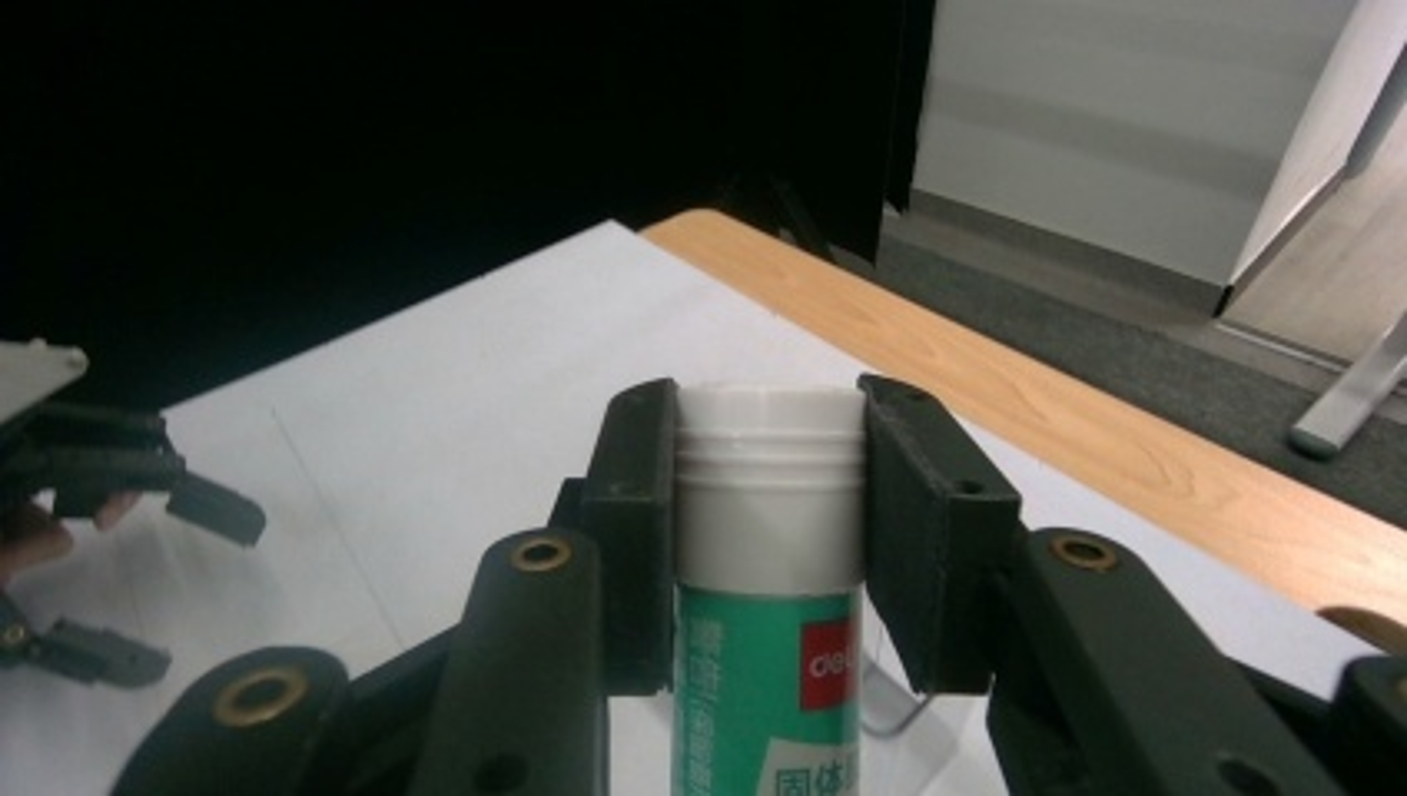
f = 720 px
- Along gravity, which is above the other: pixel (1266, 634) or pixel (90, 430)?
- pixel (90, 430)
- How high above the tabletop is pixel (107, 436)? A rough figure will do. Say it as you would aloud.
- three inches
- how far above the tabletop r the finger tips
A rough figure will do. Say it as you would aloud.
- eight inches
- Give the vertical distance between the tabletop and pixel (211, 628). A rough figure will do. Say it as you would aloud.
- zero inches
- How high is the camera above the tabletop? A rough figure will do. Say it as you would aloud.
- twelve inches
